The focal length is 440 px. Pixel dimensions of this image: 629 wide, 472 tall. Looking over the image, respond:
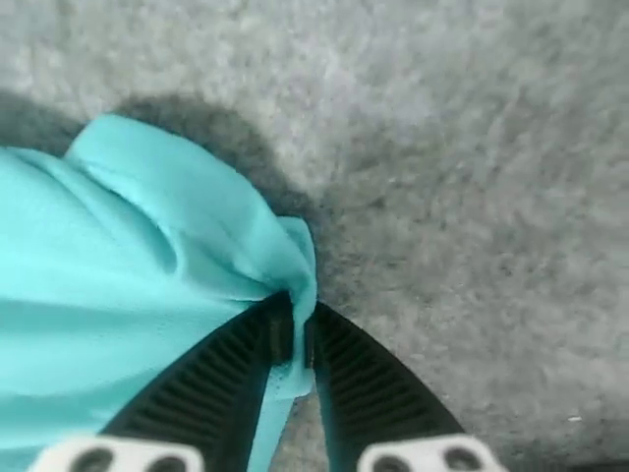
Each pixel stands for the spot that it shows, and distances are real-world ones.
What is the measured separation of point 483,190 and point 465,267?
0.073ft

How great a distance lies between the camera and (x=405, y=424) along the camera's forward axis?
8.5 cm

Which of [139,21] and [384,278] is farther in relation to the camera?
[384,278]

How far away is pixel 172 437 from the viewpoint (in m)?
0.080

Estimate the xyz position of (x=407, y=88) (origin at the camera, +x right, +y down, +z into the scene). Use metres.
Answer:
(0.017, -0.031, 0.093)

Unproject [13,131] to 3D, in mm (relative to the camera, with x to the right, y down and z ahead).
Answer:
(-74, -25, 106)

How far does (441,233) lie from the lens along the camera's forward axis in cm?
11.1

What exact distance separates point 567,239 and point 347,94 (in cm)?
6.5

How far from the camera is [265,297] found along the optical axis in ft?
0.390

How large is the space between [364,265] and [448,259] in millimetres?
22

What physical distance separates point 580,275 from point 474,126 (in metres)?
0.051

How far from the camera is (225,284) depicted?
114mm

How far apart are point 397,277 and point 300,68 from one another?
2.29 inches

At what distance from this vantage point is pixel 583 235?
109 mm

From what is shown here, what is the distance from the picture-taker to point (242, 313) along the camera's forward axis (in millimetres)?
115

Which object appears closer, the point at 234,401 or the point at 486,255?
the point at 234,401

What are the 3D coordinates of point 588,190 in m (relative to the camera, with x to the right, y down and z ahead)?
(0.061, -0.011, 0.103)

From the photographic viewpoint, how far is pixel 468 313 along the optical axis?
0.403ft

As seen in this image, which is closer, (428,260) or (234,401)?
(234,401)

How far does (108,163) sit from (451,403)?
121mm

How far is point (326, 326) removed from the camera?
0.371 feet
